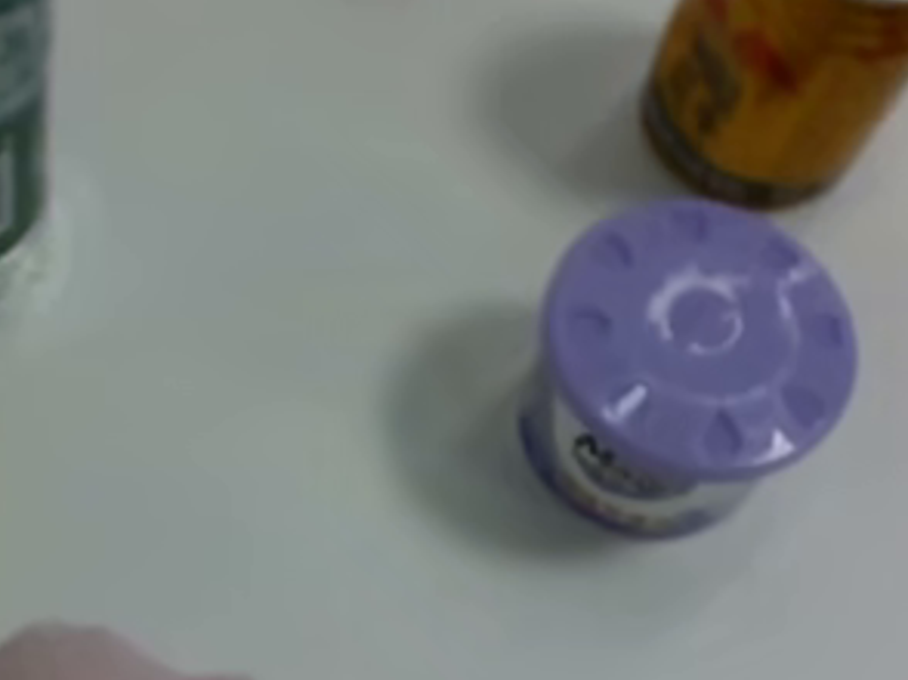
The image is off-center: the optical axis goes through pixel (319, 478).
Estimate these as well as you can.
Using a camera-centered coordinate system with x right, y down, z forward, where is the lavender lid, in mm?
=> (88, -33, 435)
